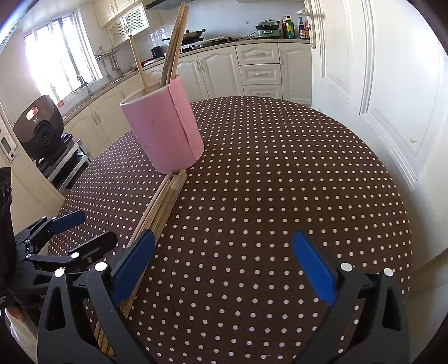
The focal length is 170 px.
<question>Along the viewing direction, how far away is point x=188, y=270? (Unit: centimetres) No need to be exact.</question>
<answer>Roughly 13 cm from the viewpoint.</answer>
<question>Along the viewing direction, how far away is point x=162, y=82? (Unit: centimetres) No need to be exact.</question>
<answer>Roughly 19 cm from the viewpoint.</answer>
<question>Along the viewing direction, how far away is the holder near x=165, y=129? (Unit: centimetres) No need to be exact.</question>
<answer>Roughly 18 cm from the viewpoint.</answer>
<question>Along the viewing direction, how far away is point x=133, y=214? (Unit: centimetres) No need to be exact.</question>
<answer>Roughly 19 cm from the viewpoint.</answer>
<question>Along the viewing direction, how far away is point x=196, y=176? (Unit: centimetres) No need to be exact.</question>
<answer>Roughly 21 cm from the viewpoint.</answer>
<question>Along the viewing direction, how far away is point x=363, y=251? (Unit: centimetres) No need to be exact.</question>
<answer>Roughly 10 cm from the viewpoint.</answer>
